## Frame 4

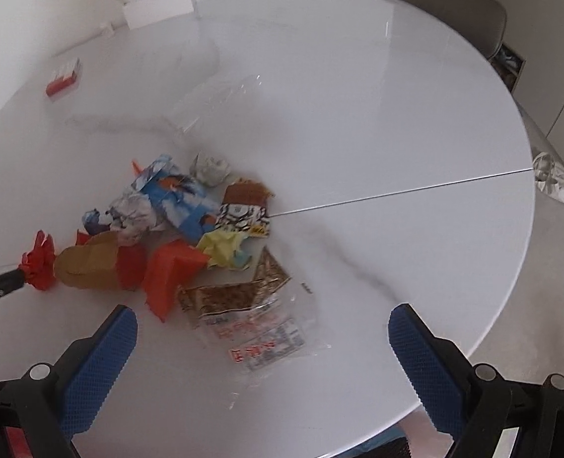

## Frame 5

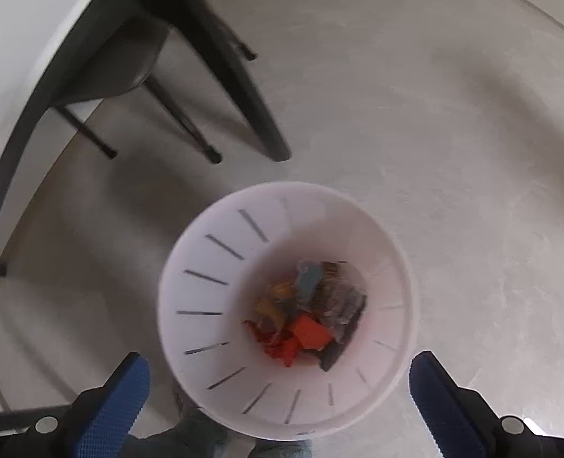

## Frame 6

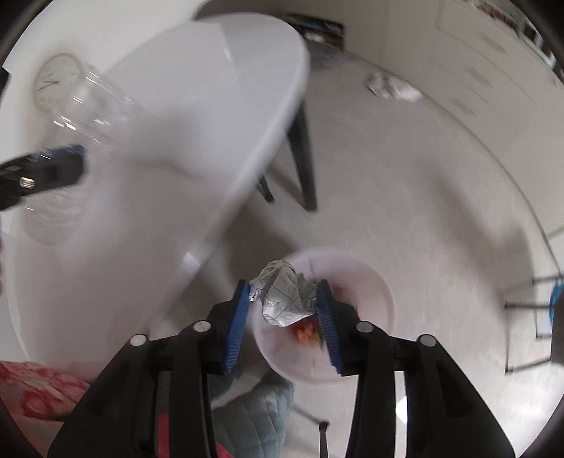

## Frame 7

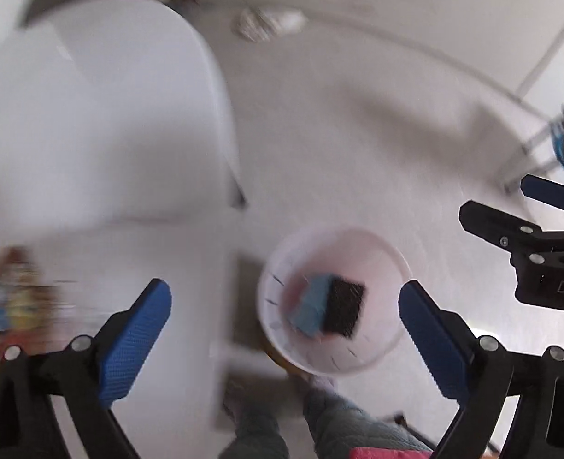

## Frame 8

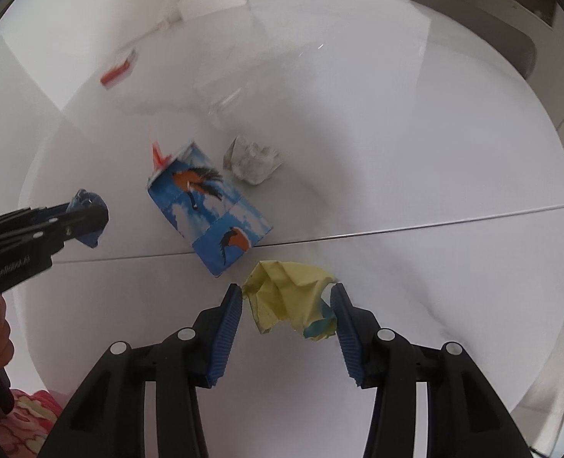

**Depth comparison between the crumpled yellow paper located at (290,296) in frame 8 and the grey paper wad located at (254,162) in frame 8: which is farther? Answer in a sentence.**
Of the two, the crumpled yellow paper located at (290,296) in frame 8 and the grey paper wad located at (254,162) in frame 8, the farther is the grey paper wad.

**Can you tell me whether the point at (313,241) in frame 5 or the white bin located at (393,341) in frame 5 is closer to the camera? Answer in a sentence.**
In the comparison between the point at (313,241) in frame 5 and the white bin located at (393,341) in frame 5, the closer to the camera is the white bin located at (393,341) in frame 5.

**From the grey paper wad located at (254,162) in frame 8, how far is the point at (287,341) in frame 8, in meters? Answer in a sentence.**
The direct distance between the grey paper wad located at (254,162) in frame 8 and the point at (287,341) in frame 8 works out to 0.127 metres.

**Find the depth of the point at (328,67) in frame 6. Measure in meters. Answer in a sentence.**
By my estimate, the point at (328,67) in frame 6 is 1.393 metres from the camera.

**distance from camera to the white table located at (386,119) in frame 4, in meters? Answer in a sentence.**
The white table located at (386,119) in frame 4 appears at a camera distance of 0.374 metres.

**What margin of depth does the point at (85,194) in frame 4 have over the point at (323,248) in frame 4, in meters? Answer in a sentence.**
The depth gap between the point at (323,248) in frame 4 and the farther point at (85,194) in frame 4 is 0.060 metres.

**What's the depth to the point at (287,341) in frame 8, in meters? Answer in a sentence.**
The distance between the lens and the point at (287,341) in frame 8 is 0.141 metres.

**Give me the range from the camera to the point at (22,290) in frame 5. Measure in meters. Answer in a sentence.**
By my estimate, the point at (22,290) in frame 5 is 1.041 metres from the camera.

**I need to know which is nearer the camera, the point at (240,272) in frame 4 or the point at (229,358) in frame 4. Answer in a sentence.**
Of the two, the point at (240,272) in frame 4 and the point at (229,358) in frame 4, the one nearest the camera is the point at (229,358) in frame 4.

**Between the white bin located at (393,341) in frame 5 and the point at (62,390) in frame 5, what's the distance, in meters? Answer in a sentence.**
The distance from the white bin located at (393,341) in frame 5 to the point at (62,390) in frame 5 is 1.167 metres.

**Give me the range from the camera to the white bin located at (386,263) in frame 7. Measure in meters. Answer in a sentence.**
Seen from the camera, the white bin located at (386,263) in frame 7 lies at a depth of 0.504 metres.

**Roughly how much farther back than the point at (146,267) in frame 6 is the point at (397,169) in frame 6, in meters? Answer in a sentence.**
Taking the point at (146,267) in frame 6 as the reference, the point at (397,169) in frame 6 is farther away by 0.839 metres.

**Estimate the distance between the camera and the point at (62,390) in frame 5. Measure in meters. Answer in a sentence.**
Seen from the camera, the point at (62,390) in frame 5 lies at a depth of 0.899 metres.

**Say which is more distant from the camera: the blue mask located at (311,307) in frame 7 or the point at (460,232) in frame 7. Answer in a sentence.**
Measured from the camera, the farther of the blue mask located at (311,307) in frame 7 and the point at (460,232) in frame 7 is the point at (460,232) in frame 7.

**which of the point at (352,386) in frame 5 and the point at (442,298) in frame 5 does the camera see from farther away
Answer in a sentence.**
Of the two, the point at (352,386) in frame 5 and the point at (442,298) in frame 5, the farther is the point at (442,298) in frame 5.

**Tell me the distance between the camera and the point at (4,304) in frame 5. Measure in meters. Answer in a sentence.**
The scene depth at the point at (4,304) in frame 5 is 1.052 metres.

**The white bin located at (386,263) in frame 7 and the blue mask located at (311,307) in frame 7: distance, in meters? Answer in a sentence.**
A straight line from the white bin located at (386,263) in frame 7 to the blue mask located at (311,307) in frame 7 would be 0.215 metres long.

